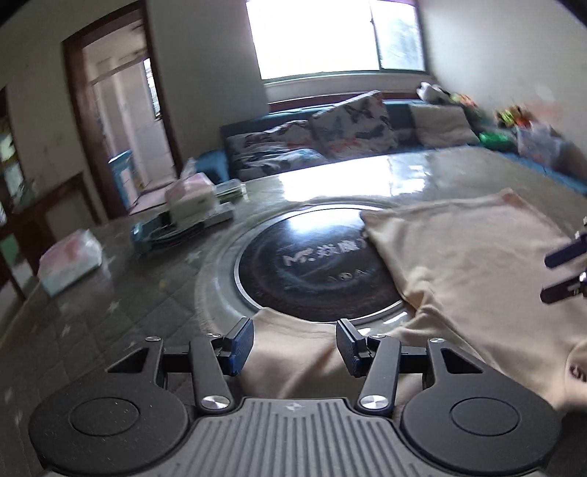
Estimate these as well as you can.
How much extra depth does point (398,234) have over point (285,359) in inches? 5.9
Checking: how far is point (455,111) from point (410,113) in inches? 18.3
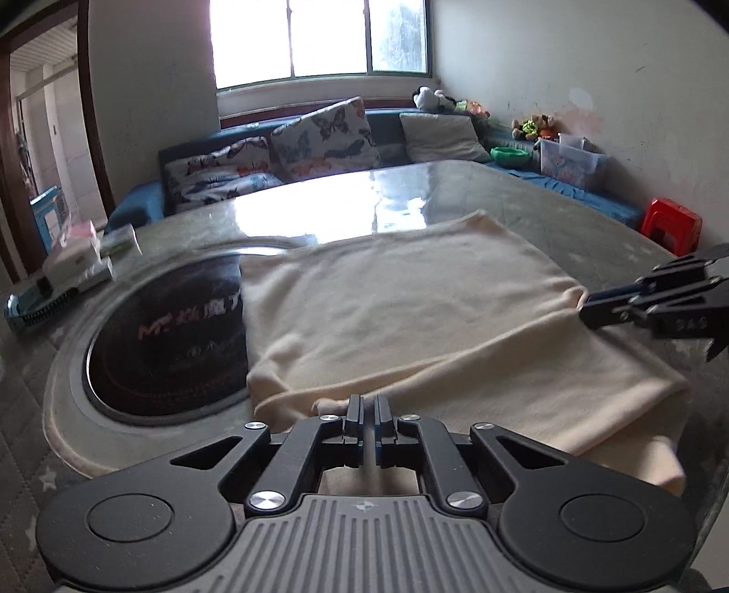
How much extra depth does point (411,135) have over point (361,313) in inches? 69.3
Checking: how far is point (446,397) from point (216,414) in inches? 5.4
